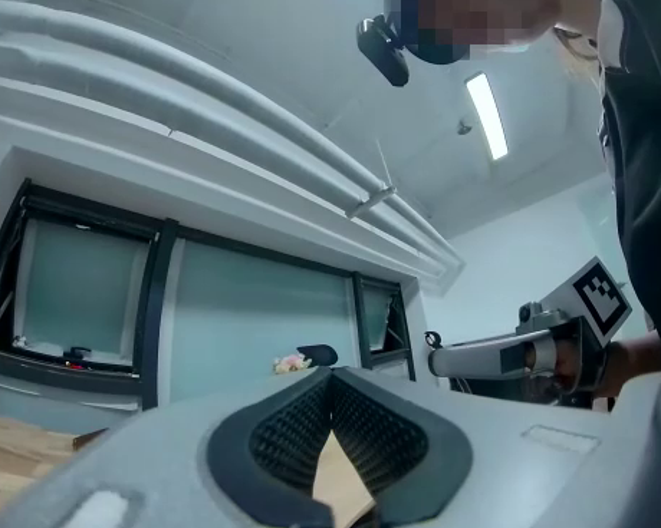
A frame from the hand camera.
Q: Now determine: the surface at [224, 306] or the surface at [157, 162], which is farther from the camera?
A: surface at [224, 306]
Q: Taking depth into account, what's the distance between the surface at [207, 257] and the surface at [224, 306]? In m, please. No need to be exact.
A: 0.3
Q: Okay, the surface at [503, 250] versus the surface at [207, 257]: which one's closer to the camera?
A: surface at [207, 257]
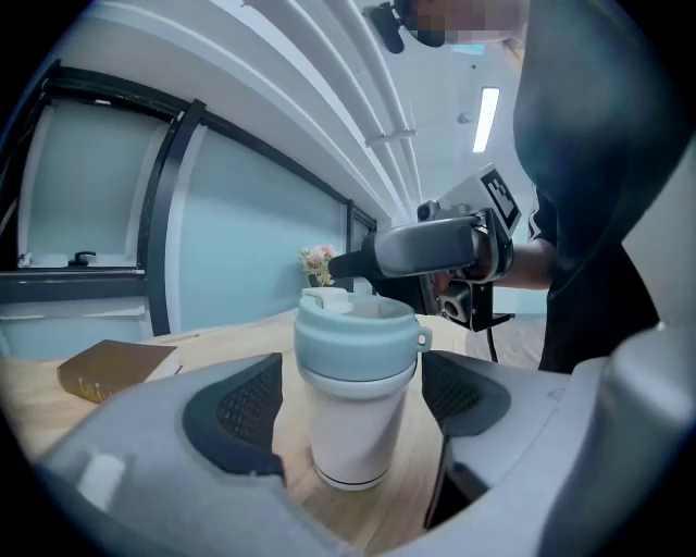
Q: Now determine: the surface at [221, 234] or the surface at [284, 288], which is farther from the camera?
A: surface at [284, 288]
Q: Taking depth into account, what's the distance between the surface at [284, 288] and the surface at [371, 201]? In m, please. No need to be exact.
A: 1.5
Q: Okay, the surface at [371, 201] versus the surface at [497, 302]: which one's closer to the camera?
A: surface at [371, 201]
